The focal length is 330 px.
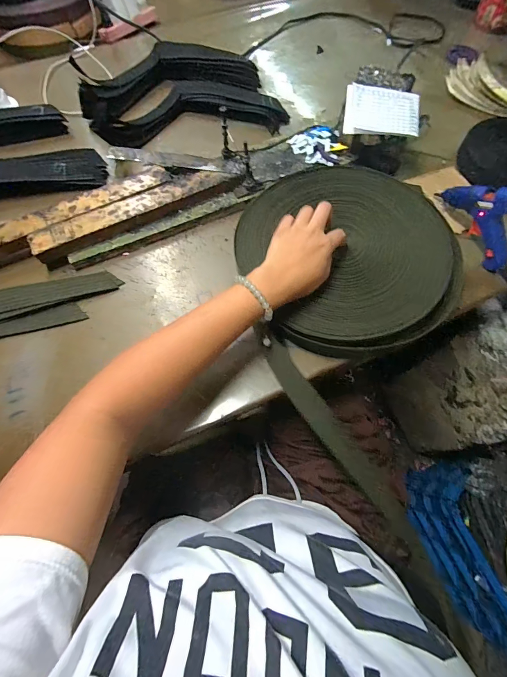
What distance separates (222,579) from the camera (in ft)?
0.736

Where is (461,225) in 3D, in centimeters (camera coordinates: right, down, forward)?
(31.3, -17.3, 46.6)

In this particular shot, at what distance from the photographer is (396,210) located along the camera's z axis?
43.9cm

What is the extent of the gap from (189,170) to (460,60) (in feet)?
1.889

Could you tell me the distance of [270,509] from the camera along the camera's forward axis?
14.85 inches

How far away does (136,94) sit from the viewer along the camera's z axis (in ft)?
1.827

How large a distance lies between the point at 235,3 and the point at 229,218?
0.770 meters

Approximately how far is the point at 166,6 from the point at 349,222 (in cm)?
83.1

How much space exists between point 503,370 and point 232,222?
1.684ft

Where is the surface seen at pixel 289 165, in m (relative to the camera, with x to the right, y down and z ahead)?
(0.060, -0.287, 0.508)

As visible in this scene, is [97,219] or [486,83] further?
[486,83]

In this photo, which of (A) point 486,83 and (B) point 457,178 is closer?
(B) point 457,178

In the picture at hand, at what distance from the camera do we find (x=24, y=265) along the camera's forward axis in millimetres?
460

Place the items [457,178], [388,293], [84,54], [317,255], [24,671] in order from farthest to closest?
[84,54] → [457,178] → [388,293] → [317,255] → [24,671]

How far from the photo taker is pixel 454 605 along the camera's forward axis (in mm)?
816

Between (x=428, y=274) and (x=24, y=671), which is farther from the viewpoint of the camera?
(x=428, y=274)

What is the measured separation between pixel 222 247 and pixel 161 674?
42.5cm

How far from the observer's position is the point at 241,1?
0.792 metres

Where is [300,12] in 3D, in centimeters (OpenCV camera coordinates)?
(12.0, -83.7, 75.4)

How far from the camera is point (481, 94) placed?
56.2 centimetres

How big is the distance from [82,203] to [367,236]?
15.87 inches

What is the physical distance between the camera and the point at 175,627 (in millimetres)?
198

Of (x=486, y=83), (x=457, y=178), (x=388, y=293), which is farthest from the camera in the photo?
(x=486, y=83)
